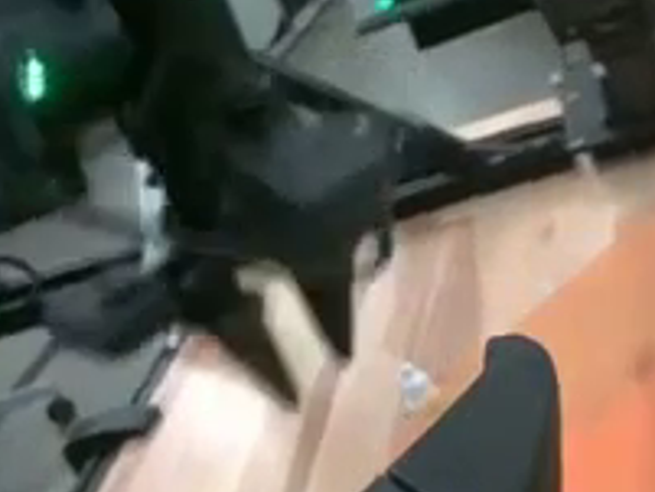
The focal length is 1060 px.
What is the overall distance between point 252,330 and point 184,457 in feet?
0.632

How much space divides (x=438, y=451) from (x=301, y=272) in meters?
0.376

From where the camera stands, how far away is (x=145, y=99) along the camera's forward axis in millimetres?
432

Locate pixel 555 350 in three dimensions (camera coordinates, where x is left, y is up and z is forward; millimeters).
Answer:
(-106, -48, 481)

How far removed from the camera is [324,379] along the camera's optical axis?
0.654 metres

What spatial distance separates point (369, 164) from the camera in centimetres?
42.3

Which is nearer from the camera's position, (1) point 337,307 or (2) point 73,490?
(1) point 337,307

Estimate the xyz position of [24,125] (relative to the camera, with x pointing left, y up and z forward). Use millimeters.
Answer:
(98, 41, 377)

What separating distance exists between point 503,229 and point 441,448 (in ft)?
2.209

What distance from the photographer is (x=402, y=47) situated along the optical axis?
1263 mm

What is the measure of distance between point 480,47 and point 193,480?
794mm

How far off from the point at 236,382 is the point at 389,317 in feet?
0.343

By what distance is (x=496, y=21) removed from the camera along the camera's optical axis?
1258mm

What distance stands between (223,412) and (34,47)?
341 mm

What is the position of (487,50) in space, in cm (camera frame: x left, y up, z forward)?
(-19.6, 23.8, 126.8)

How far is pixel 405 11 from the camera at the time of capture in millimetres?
1236

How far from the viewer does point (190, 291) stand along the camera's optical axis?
434 mm

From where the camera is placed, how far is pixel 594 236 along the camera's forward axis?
674mm

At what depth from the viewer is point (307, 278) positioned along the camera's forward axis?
464 millimetres
